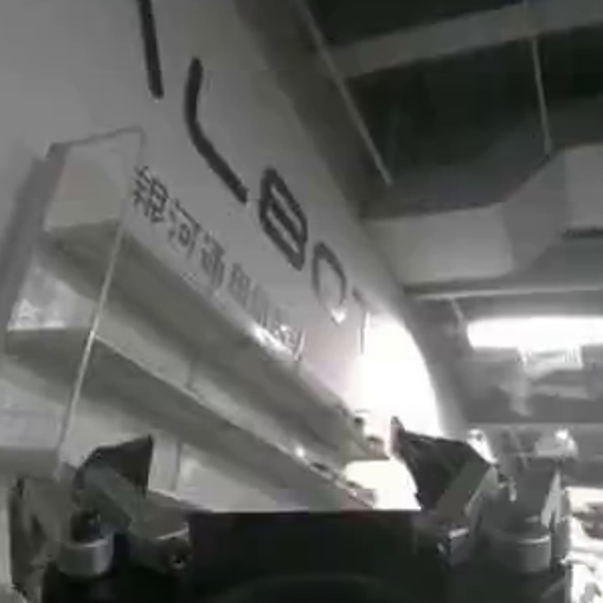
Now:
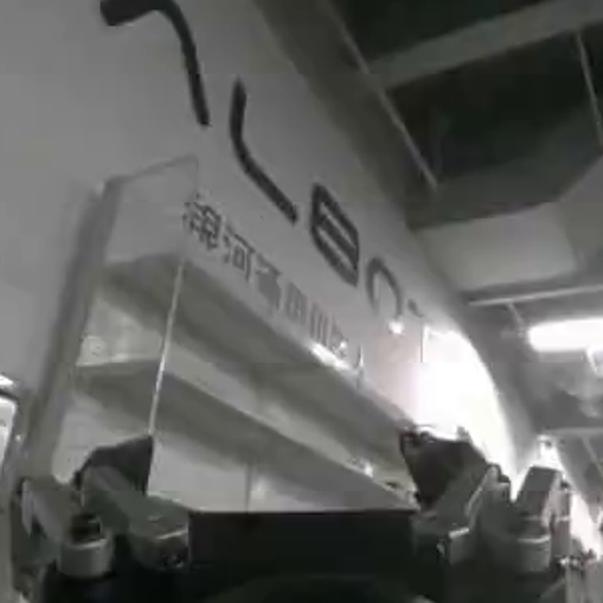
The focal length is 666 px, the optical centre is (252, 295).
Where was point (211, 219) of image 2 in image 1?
[158, 192]
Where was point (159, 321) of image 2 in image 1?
[94, 290]
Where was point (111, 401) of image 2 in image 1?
[38, 368]
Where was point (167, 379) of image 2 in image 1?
[97, 349]
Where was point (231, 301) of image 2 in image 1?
[170, 276]
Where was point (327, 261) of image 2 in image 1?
[274, 244]
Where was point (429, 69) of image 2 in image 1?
[389, 62]
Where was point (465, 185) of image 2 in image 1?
[416, 180]
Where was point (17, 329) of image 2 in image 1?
out of view
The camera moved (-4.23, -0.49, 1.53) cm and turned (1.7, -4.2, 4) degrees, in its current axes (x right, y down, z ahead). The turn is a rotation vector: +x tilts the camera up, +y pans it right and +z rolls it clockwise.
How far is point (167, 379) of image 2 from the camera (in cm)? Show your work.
Same point in image 1: (97, 349)
Lens distortion: small
With the camera's turn undone = (97, 349) rotated by (-1.7, 4.2, -4) degrees = (152, 377)
Parallax in x = 152 − 167 = -15 px
Pixels from centre = 152 − 252 = -100 px
Depth = (focal length × move right − pixels from centre × move ahead) / parallax = (666 × (-4.23) − (-100) × 1.53) / (-15) = (-2817.18 − (-153)) / (-15) = -2664.18 / (-15) = 177.6 cm
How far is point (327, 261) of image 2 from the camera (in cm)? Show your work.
Same point in image 1: (274, 244)
Lens distortion: small
With the camera's turn undone = (274, 244) rotated by (-1.7, 4.2, -4) degrees = (320, 261)
Parallax in x = 320 − 327 = -7 px, too small to triangulate
Depth by eye ≈ 355.2 cm
